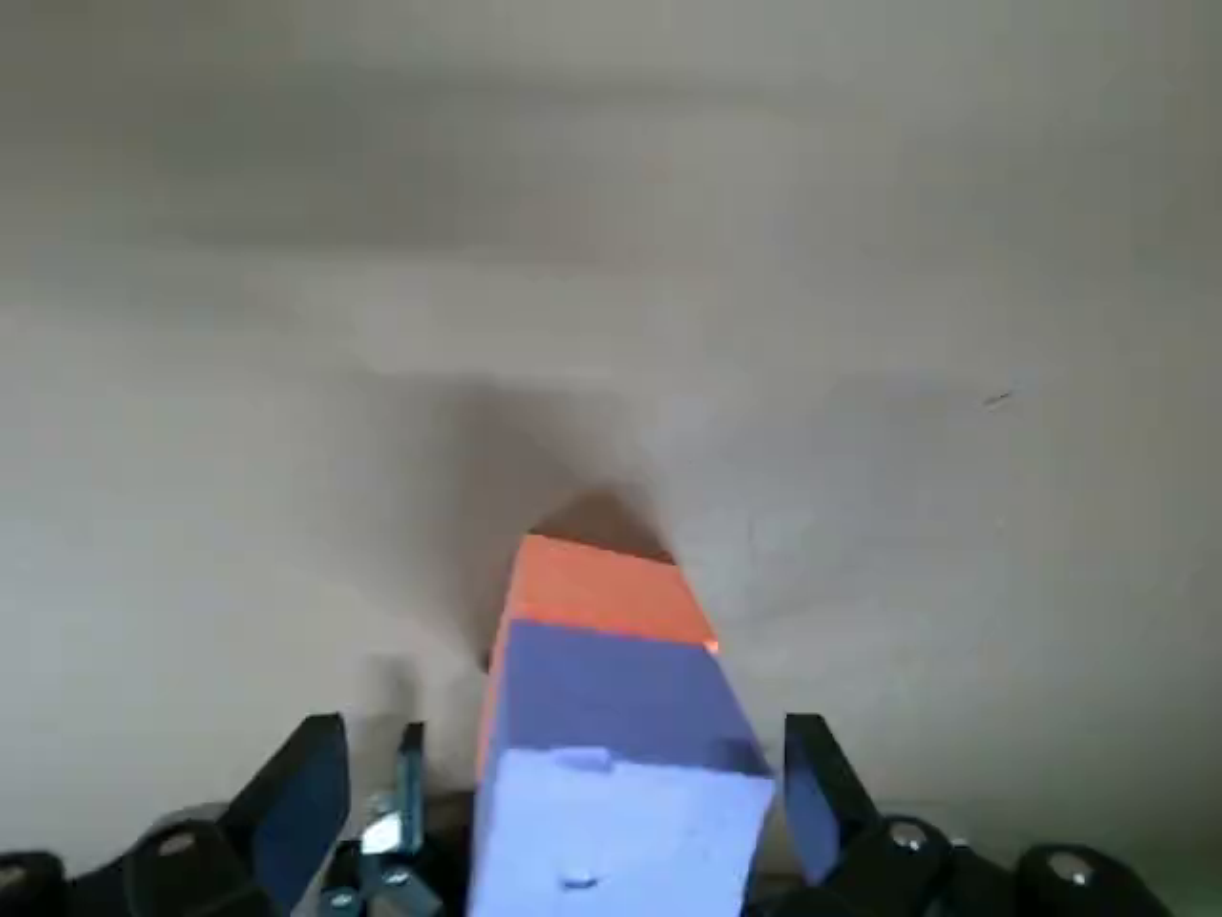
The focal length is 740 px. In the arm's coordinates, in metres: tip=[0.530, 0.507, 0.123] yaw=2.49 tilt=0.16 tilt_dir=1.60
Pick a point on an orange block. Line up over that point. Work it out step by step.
Orange block: at (566, 583)
Going straight down, the gripper lands at: (572, 714)
Offset right in the picture ≈ 0.001 m
Offset up in the picture ≈ -0.002 m
Picture right, in the arm's axes = (cos(yaw), sin(yaw)) = (cos(2.49), sin(2.49)) = (-0.795, 0.606)
Picture up, in the arm's axes = (-sin(yaw), cos(yaw)) = (-0.606, -0.795)
Move = offset right × picture right + offset up × picture up = 0.001 × (-0.795, 0.606) + (-0.002) × (-0.606, -0.795) = (0.000, 0.002) m
Goal = tip + move = (0.530, 0.507) + (0.000, 0.002) = (0.530, 0.509) m
Length of the move = √(0.000² + 0.002²) = 0.002 m
Lined up to begin with (within 0.02 m)? 0.002 < 0.02, so yes
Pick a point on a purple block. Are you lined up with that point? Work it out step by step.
Purple block: at (625, 791)
Going straight down, the gripper lands at: (572, 714)
Offset right in the picture ≈ 0.009 m
Offset up in the picture ≈ -0.011 m
Picture right, in the arm's axes = (cos(yaw), sin(yaw)) = (cos(2.49), sin(2.49)) = (-0.795, 0.606)
Picture up, in the arm's axes = (-sin(yaw), cos(yaw)) = (-0.606, -0.795)
Move = offset right × picture right + offset up × picture up = 0.009 × (-0.795, 0.606) + (-0.011) × (-0.606, -0.795) = (0.000, 0.014) m
Goal = tip + move = (0.530, 0.507) + (0.000, 0.014) = (0.530, 0.521) m
Length of the move = √(0.000² + 0.014²) = 0.014 m
Lined up (within 0.02 m)? 0.014 < 0.02, so yes
